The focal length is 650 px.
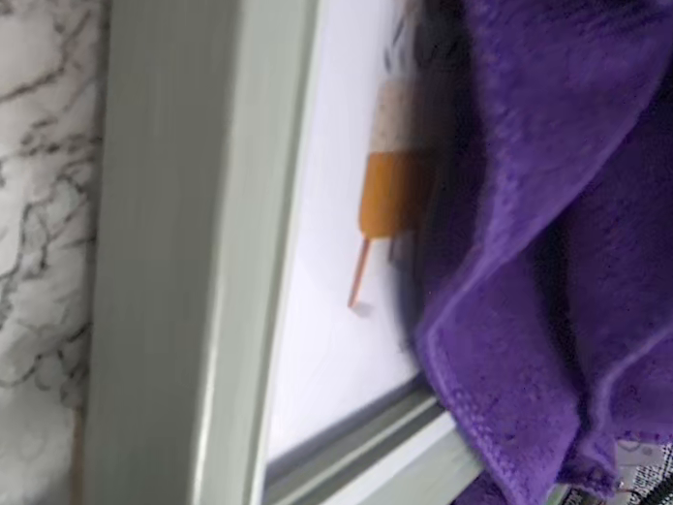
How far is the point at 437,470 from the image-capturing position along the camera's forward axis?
0.519 ft

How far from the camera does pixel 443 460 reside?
16.1 centimetres

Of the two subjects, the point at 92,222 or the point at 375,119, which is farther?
the point at 375,119

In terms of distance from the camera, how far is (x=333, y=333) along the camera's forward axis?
0.382ft

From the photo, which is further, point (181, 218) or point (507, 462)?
point (507, 462)

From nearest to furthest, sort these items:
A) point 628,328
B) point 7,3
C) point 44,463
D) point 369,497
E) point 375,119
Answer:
1. point 7,3
2. point 44,463
3. point 375,119
4. point 369,497
5. point 628,328

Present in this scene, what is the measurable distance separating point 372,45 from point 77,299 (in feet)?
0.18

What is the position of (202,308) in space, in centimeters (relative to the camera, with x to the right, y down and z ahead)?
(-1.4, 0.6, 7.0)

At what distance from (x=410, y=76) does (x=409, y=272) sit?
0.126ft

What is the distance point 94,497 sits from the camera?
3.33 inches

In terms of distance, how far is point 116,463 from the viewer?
8.0cm

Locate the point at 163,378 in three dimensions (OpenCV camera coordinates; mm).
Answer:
(-20, 14, 74)

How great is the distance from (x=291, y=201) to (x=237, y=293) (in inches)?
0.49

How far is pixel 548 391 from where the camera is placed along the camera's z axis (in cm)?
17.7

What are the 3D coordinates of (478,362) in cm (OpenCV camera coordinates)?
(2.7, 2.1, 15.6)

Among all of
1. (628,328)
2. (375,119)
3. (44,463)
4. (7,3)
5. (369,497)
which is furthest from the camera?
(628,328)

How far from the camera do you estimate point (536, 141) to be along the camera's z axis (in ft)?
0.38

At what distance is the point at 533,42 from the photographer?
0.363 ft

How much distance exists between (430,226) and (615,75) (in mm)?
37

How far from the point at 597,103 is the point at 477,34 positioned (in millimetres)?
24

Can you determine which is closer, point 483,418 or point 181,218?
point 181,218

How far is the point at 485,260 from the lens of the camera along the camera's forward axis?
0.417 ft

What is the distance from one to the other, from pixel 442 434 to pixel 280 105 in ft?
0.34
